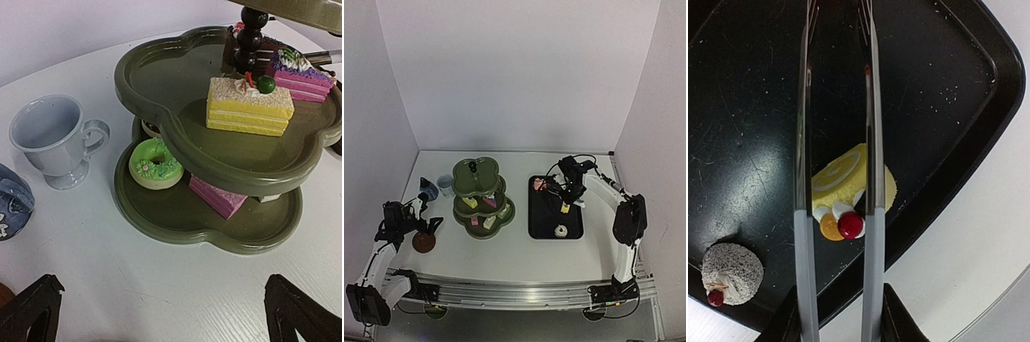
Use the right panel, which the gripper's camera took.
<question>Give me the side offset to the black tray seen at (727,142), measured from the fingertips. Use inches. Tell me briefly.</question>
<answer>3.2 inches left, more or less.</answer>
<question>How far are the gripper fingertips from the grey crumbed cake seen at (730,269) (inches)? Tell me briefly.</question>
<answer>Something like 4.5 inches.</answer>
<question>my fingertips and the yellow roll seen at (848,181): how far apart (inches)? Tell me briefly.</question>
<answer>Estimated at 2.5 inches.</answer>
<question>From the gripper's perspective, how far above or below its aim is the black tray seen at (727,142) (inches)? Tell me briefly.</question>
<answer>1.3 inches up in the tool frame.</answer>
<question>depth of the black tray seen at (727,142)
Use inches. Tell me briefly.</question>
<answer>6.4 inches from the camera.</answer>
